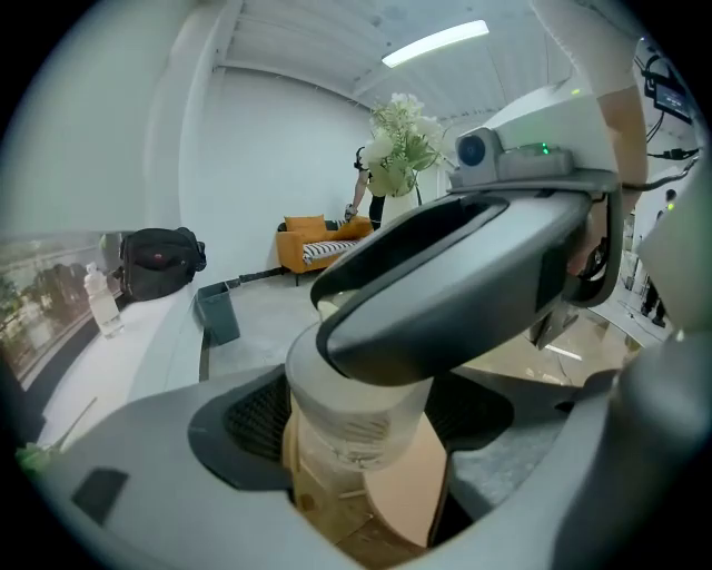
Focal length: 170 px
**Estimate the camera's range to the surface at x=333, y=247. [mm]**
Approximately 1840mm.

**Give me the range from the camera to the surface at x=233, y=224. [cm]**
That's 160.5cm.

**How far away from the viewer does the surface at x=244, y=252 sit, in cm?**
About 176.9cm.

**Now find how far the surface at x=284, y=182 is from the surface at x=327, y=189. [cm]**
Straight line: 63.7cm.

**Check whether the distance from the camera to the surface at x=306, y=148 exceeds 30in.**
yes

